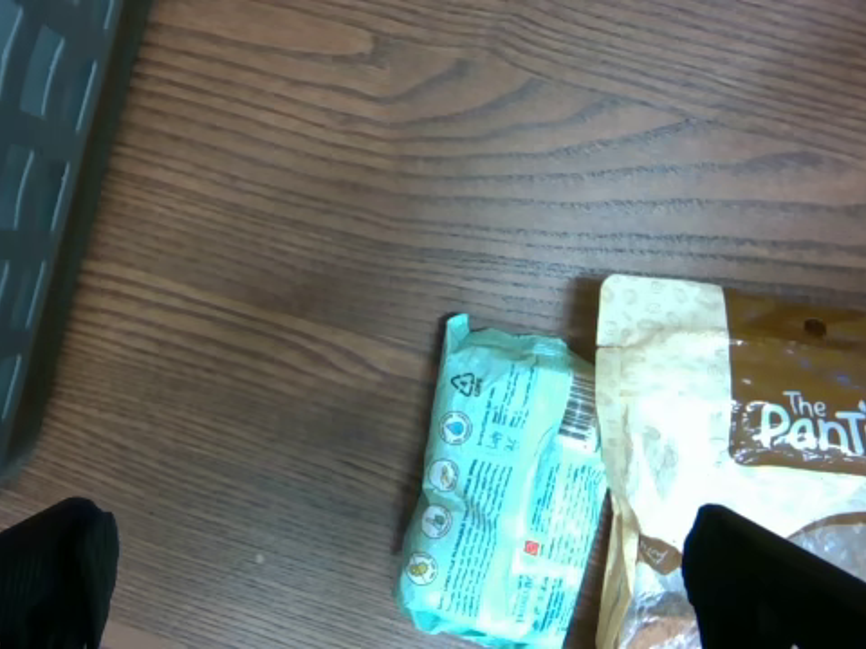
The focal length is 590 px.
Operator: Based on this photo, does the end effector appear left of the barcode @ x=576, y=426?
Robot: yes
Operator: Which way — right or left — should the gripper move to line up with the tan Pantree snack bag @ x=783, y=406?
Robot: right
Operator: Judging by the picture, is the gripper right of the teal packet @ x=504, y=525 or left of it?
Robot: left
